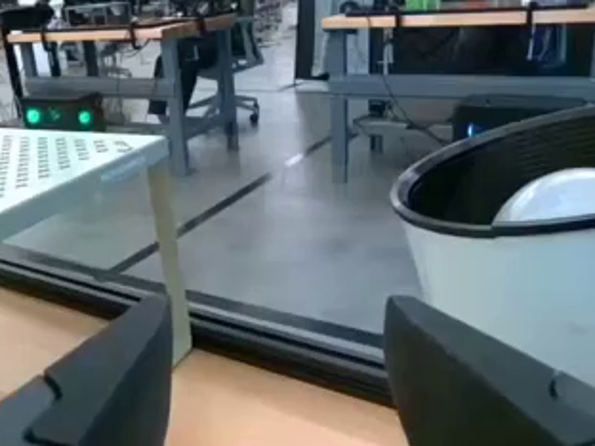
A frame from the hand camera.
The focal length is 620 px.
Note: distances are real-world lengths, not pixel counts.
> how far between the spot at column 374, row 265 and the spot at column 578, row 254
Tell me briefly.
Roughly 2.3 m in a straight line.
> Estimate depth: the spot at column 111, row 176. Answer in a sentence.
The depth is 0.3 m.
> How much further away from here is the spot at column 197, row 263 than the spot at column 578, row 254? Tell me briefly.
About 2.3 m further away.
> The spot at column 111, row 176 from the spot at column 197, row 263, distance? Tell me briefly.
Roughly 2.2 m.
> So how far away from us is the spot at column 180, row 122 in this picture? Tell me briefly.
Looks like 3.4 m.
